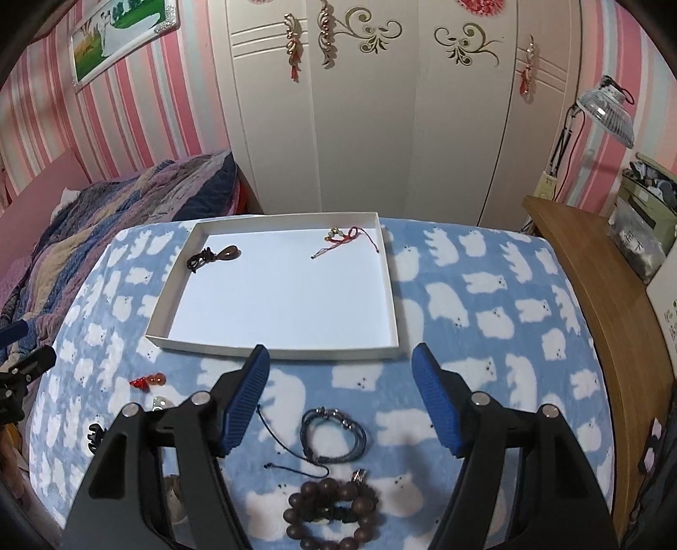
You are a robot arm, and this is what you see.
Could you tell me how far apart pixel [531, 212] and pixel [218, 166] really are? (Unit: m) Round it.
1.35 m.
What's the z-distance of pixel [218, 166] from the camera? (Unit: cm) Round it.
116 cm.
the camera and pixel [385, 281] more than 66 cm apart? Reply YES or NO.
NO.
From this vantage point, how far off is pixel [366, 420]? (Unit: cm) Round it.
25 cm.
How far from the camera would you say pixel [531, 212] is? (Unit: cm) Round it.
53 cm.
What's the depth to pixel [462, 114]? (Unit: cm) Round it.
81 cm.
